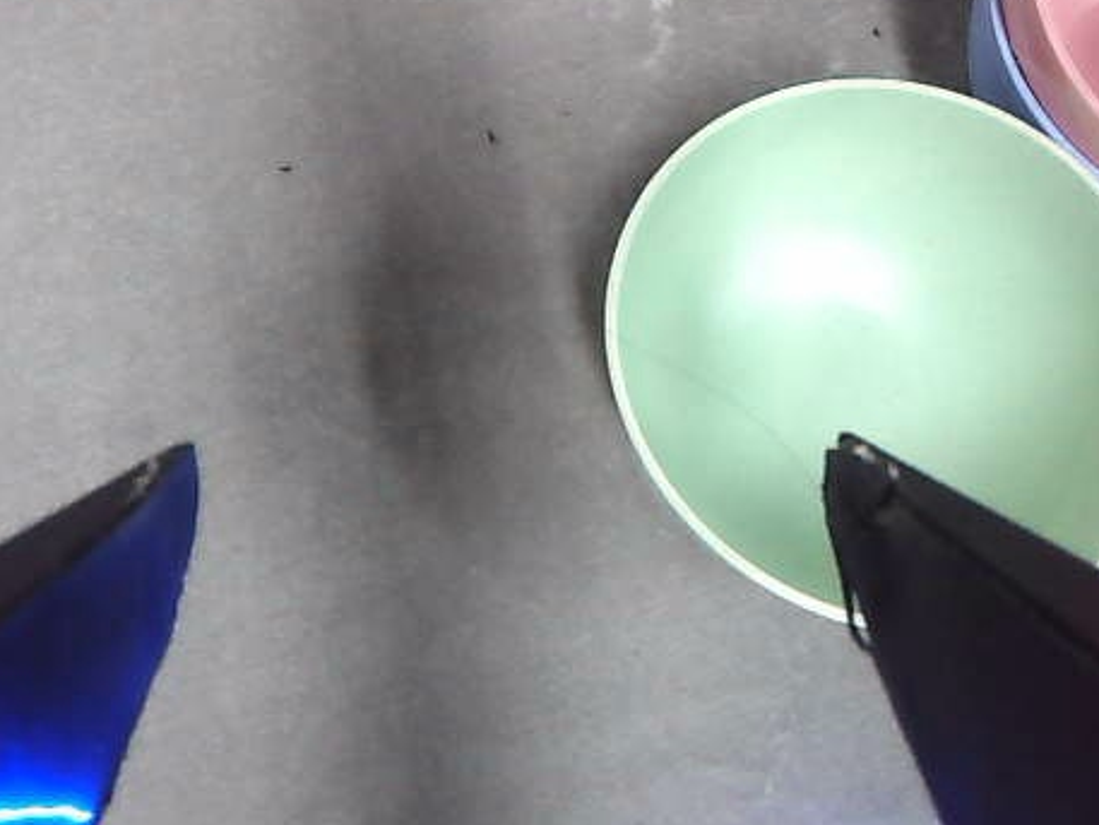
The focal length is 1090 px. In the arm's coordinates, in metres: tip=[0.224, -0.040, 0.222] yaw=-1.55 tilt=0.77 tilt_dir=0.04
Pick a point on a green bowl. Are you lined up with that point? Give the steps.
Green bowl: pixel (871, 258)
Spot straight below the gripper: (532, 632)
Error right in the picture: about 0.111 m
Error up in the picture: about 0.111 m
Picture right, in the arm's axes = (cos(yaw), sin(yaw)) = (cos(-1.55), sin(-1.55)) = (0.021, -1.000)
Picture up, in the arm's axes = (-sin(yaw), cos(yaw)) = (1.000, 0.021)
Move = error right * picture right + error up * picture up = 0.111 * (0.021, -1.000) + 0.111 * (1.000, 0.021) = (0.113, -0.109) m
Goal = tip + move = (0.224, -0.040) + (0.113, -0.109) = (0.337, -0.149) m
Distance to move = sqrt(0.113^2 + (-0.109)^2) = 0.157 m
Lined up (within 0.02 m)? 0.157 >= 0.02, so no
